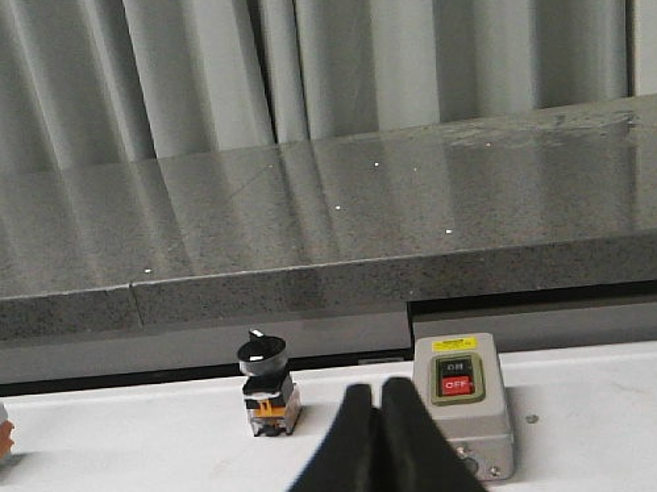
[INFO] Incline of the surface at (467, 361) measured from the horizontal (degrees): 1
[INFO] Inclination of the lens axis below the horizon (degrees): 19
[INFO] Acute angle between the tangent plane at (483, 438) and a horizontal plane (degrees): 89
